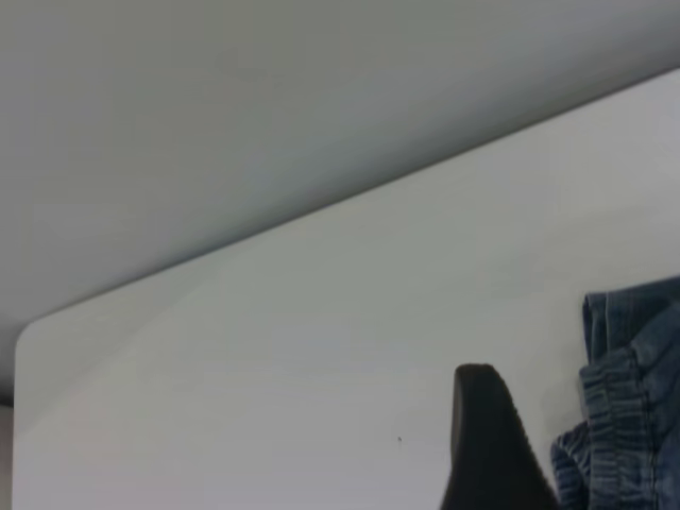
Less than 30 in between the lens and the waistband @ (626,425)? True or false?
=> true
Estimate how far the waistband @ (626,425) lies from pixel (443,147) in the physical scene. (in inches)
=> 11.9 in
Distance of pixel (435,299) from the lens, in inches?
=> 22.5 in
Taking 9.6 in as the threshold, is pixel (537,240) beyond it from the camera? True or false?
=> true
